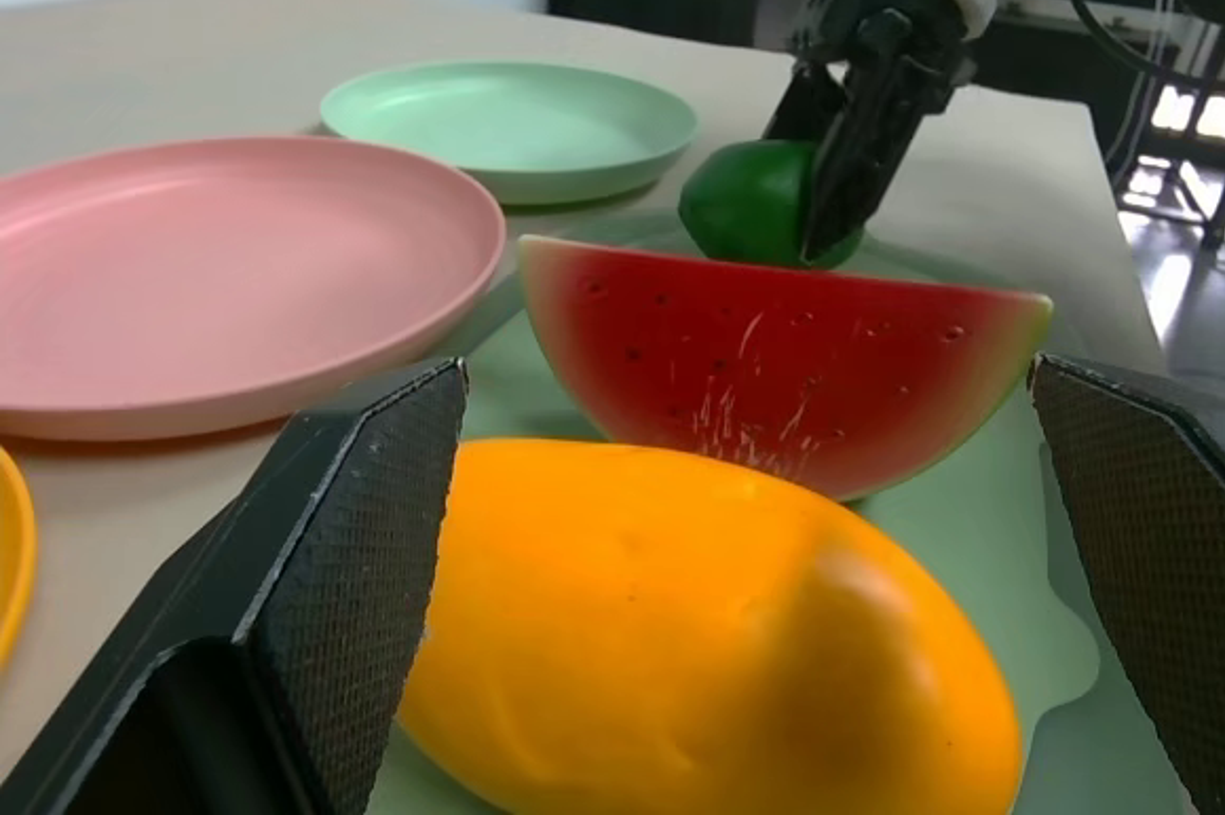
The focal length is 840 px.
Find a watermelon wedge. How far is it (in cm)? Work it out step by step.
Position in the image: (837, 383)
Opposite edges: (544, 351), (999, 404)
Apparent span = sqrt((999 - 544)^2 + (404 - 351)^2) = 458 px
Actual span ≈ 11.2 cm
Depth = focal length * actual span / apparent span = 840 * 11.2 / 458 = 20.5 cm
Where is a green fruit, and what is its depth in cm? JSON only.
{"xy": [744, 197], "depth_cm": 29.8}
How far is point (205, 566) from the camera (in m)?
0.060
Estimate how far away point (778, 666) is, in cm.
11.1
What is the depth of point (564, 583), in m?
0.119
